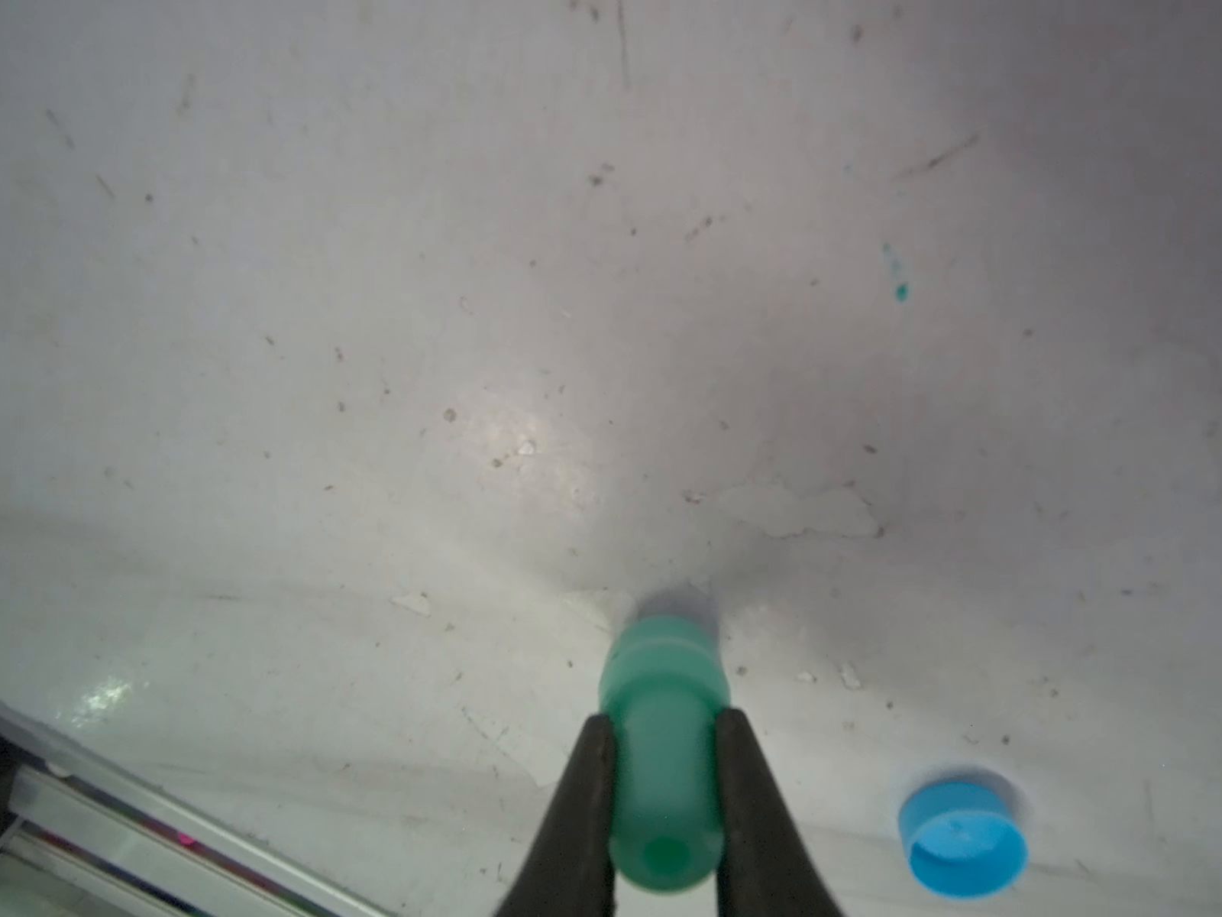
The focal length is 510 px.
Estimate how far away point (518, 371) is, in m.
0.10
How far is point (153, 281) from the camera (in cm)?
10.5
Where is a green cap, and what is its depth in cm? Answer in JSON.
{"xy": [662, 685], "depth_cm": 9.3}
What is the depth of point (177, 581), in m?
0.13
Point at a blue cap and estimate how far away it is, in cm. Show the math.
Position in the image: (962, 838)
Edge pixels: (909, 864), (1011, 817)
Size in pixels = √((1011 − 909)² + (864 − 817)²) = 112 px
Actual size ≈ 2.6 cm
Distance from the camera = focal length × actual size / size in pixels = 510 × 2.6 / 112 = 11.8 cm
